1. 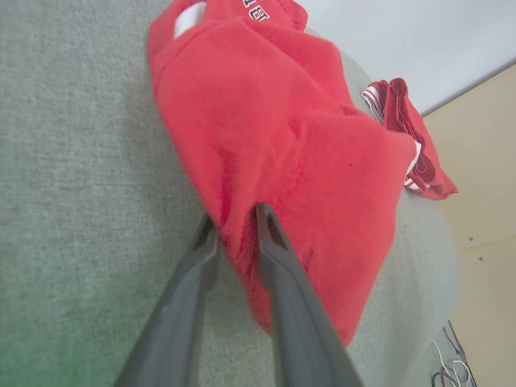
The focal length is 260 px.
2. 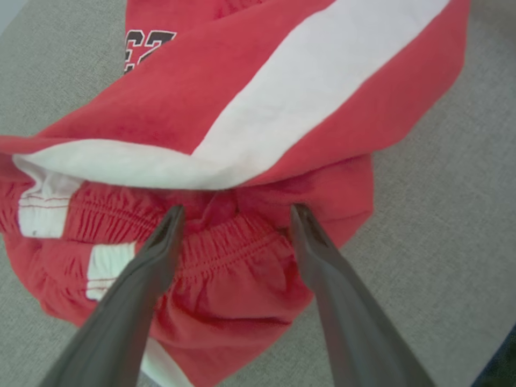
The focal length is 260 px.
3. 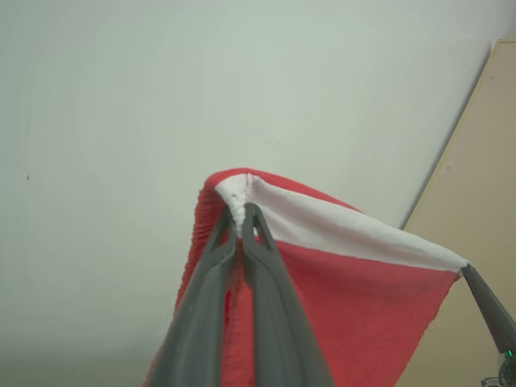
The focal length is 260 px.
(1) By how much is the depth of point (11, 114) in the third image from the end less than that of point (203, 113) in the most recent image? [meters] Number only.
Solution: 0.362
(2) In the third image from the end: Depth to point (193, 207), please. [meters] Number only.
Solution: 0.132
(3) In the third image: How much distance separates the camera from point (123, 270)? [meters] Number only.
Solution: 0.526
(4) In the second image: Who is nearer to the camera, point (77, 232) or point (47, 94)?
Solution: point (77, 232)
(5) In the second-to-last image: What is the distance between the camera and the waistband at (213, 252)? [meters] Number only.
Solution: 0.106
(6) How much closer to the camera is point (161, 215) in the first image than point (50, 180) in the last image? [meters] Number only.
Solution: 0.288
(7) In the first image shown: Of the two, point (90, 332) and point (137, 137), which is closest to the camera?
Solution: point (90, 332)
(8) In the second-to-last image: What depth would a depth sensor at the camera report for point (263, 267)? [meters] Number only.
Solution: 0.109
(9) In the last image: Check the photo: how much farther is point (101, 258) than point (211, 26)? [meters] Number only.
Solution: 0.068
